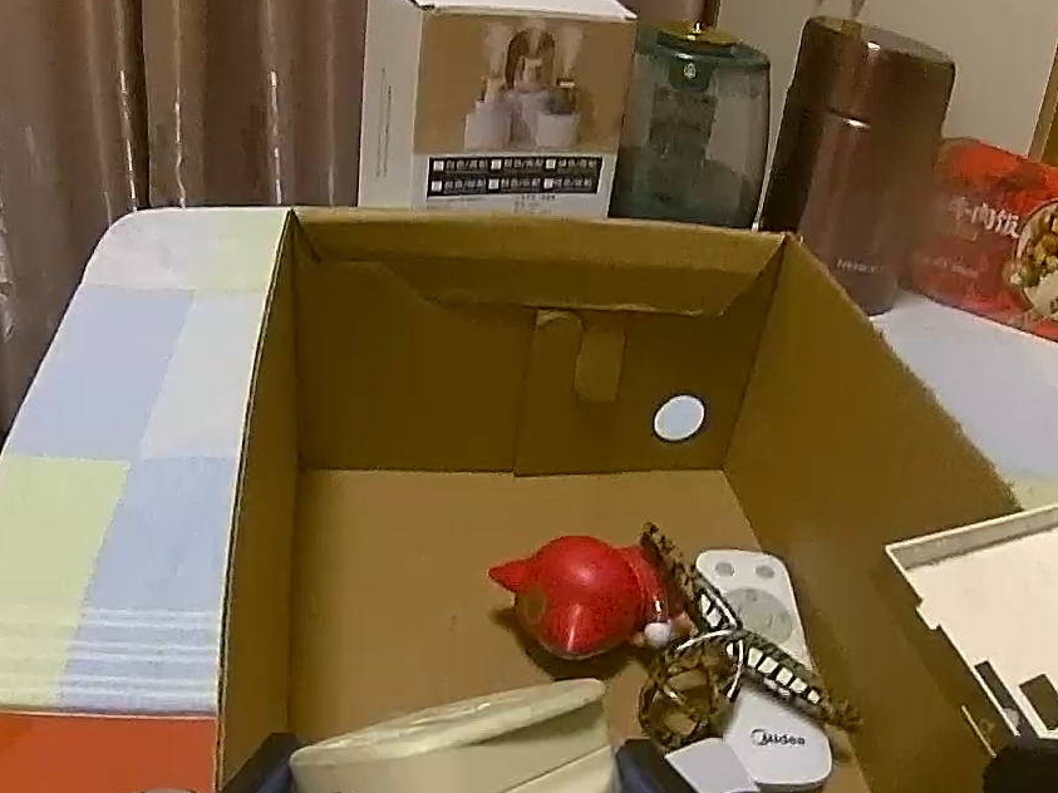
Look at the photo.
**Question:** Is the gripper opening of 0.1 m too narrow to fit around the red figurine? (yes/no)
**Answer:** no

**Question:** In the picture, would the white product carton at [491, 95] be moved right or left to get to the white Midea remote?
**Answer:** right

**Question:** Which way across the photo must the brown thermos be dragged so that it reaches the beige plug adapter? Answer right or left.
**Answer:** left

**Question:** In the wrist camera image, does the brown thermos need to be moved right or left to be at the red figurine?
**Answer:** left

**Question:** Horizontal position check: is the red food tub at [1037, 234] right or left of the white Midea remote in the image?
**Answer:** right

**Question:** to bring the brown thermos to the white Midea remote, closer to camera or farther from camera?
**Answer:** closer

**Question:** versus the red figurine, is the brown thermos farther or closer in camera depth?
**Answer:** farther

